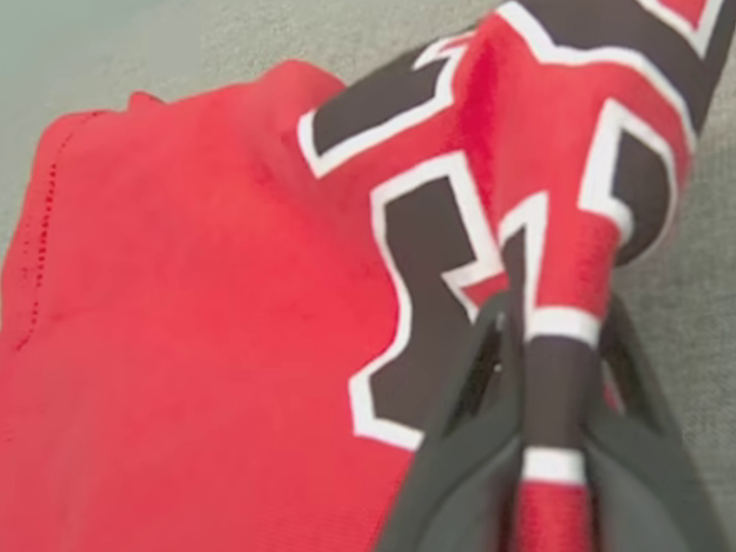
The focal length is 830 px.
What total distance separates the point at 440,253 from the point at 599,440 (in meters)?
0.045

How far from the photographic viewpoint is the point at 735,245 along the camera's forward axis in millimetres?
151

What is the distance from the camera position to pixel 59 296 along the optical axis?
0.225m

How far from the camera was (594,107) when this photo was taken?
0.295ft

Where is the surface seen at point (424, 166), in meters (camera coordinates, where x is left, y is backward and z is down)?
(-0.008, -0.112, -0.015)

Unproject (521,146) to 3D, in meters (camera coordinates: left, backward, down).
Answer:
(-0.018, -0.098, -0.016)

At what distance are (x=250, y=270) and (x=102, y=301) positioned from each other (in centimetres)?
5.1

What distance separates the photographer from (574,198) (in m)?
0.088

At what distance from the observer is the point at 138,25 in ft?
1.368

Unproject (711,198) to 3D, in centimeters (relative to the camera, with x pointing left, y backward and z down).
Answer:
(-7.0, -16.0, -1.6)

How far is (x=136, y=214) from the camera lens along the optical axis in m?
0.211

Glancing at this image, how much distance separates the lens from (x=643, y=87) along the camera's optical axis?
0.297ft

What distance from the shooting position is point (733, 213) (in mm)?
155

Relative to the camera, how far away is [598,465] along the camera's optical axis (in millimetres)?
73
